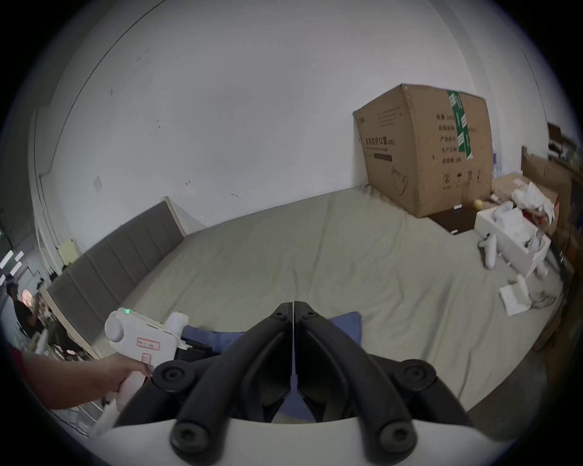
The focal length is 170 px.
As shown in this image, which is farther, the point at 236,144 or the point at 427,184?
the point at 236,144

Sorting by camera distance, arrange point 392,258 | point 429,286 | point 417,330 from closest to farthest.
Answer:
1. point 417,330
2. point 429,286
3. point 392,258

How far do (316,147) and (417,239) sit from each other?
0.82 meters

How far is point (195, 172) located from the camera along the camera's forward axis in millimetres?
1091

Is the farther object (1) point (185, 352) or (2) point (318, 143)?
(2) point (318, 143)

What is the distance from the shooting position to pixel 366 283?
38.3 cm

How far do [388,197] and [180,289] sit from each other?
1067 millimetres

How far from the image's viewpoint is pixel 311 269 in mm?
491

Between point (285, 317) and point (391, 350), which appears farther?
point (391, 350)

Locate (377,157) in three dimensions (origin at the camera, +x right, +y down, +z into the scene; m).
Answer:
(0.463, -0.404, 0.793)

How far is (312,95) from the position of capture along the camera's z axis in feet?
2.75

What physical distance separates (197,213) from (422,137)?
1.46 m

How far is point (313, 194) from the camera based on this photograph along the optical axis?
3.749 ft

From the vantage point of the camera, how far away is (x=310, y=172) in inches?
42.39

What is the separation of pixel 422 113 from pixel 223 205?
4.174 ft

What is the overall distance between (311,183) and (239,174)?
1.606 ft

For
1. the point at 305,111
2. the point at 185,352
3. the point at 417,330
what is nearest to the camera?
the point at 185,352

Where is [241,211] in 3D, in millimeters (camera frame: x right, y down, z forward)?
(-366, -163, 1217)

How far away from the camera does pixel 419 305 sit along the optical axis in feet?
0.91

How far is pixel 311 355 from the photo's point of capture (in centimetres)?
7.2

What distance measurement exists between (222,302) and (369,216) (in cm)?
64.0

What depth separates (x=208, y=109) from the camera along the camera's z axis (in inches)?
34.58

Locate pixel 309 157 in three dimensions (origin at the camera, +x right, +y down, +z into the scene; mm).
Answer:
(117, -486, 1034)
